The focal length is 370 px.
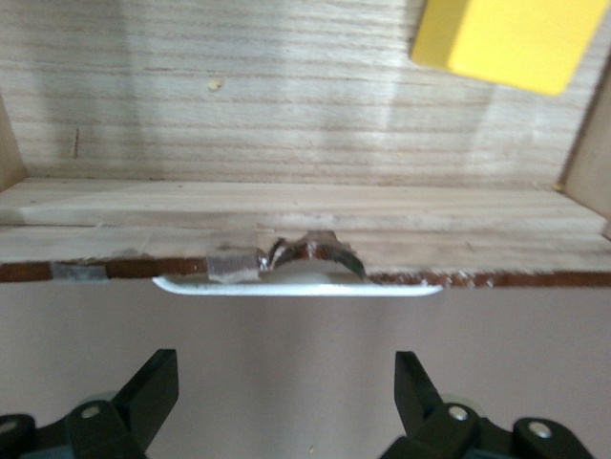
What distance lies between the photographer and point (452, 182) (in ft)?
0.695

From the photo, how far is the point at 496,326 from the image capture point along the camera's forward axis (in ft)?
1.253

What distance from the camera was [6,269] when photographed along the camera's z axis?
14.3 centimetres

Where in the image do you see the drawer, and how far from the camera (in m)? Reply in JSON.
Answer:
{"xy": [286, 206], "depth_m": 0.184}

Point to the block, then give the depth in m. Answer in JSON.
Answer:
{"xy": [505, 43], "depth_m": 0.138}

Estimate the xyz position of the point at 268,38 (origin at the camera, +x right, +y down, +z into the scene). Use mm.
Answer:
(-19, -93, 176)

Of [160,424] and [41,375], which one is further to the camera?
[41,375]

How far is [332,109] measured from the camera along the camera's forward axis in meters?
0.191

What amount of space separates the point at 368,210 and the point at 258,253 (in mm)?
63

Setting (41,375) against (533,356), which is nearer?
(41,375)

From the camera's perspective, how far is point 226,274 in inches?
5.91

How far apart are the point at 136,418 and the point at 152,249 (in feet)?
0.211

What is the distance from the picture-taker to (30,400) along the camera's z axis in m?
0.374

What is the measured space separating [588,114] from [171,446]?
48.0cm

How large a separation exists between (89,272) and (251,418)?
1.053 ft

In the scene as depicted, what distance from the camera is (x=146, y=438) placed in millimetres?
125

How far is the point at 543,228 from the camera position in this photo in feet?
0.610

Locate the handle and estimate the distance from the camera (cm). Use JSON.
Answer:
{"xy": [297, 286], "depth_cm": 18.2}

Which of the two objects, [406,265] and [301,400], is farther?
[301,400]

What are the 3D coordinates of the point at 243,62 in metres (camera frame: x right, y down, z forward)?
(-0.031, -0.083, 0.180)
